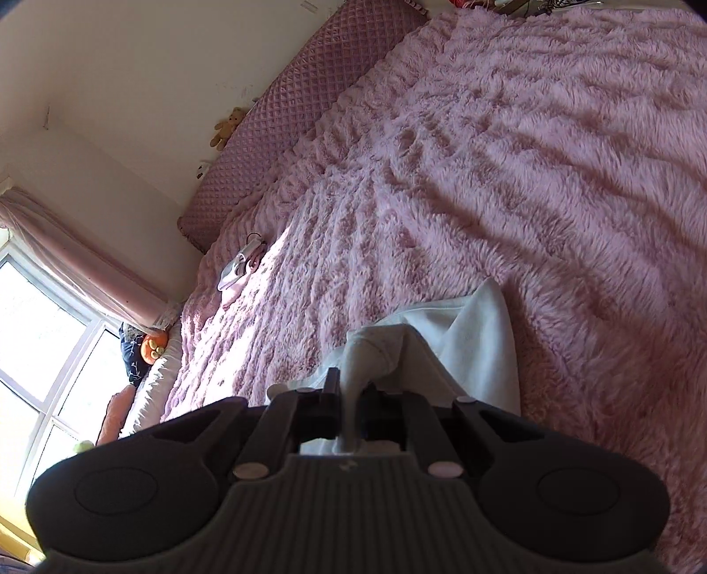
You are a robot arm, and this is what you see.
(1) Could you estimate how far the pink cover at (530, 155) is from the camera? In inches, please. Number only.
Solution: 11.0
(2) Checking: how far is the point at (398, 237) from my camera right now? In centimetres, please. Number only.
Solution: 43.0
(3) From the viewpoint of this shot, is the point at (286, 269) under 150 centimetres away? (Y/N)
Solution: Y
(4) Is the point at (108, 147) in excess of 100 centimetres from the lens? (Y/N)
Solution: Y
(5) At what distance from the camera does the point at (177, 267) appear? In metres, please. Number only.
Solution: 1.903
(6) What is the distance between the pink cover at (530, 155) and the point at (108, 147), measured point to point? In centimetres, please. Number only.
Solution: 273.7
